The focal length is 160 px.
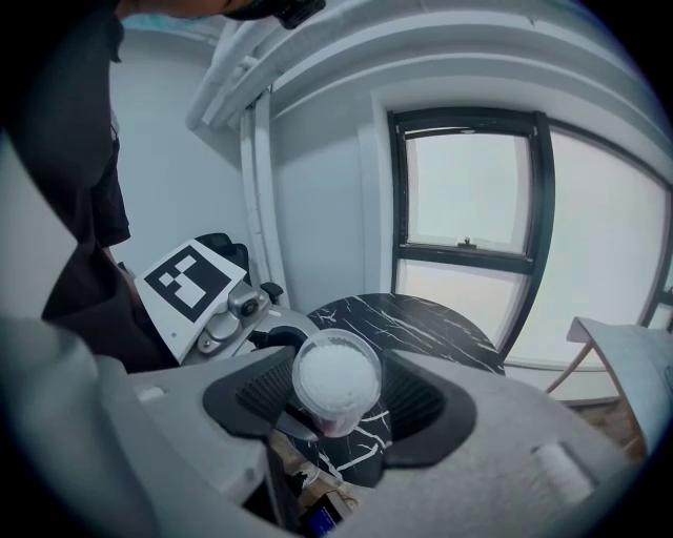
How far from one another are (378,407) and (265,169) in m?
1.181

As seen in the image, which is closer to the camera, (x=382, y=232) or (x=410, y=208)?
(x=382, y=232)

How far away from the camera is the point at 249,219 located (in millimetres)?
976

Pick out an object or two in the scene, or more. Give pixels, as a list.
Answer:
- clear lid (337, 377)

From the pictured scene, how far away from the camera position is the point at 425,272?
1011 millimetres

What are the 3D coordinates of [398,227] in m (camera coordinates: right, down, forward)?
(0.380, -0.263, 0.957)

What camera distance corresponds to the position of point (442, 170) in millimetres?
762

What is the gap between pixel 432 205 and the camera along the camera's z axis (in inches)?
34.31

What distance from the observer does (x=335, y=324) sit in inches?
25.92

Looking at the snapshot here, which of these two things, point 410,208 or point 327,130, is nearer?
point 327,130

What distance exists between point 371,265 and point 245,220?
1130 mm

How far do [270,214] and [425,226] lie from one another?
98.3cm

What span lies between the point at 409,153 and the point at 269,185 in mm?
888

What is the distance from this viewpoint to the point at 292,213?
3.401 ft

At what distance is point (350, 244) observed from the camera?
0.876m

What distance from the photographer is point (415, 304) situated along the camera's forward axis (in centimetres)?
73.1

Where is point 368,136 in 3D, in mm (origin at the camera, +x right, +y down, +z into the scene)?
(145, -635, 621)

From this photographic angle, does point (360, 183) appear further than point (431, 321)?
Yes
